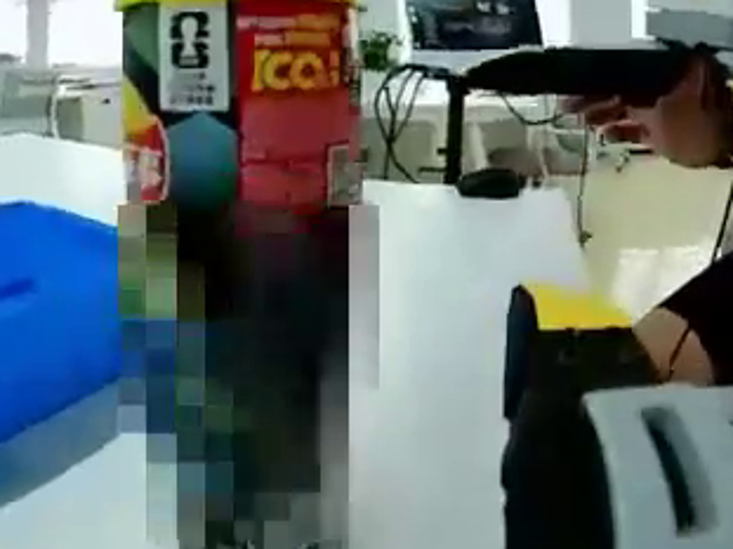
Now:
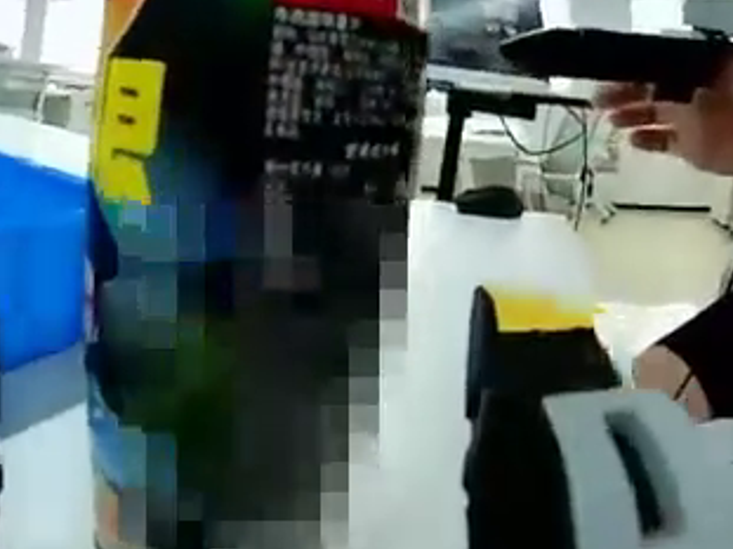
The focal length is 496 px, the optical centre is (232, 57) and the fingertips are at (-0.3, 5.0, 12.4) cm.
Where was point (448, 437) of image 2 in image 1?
[445, 406]
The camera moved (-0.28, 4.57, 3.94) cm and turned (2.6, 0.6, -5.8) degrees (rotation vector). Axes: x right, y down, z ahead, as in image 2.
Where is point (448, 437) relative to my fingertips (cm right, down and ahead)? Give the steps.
Match in image 1: (445, 406)
Lens distortion: too large to triangulate
Depth ≈ 14.4 cm
Right of the camera ≈ 8.9 cm
Down from the camera ≈ 15.6 cm
From the fingertips = (right, down, depth) − fingertips = (8.9, 15.6, 14.4) − (-0.3, 5.0, 12.4) = (9.2, 10.6, 2.0) cm
Between the fingers? no
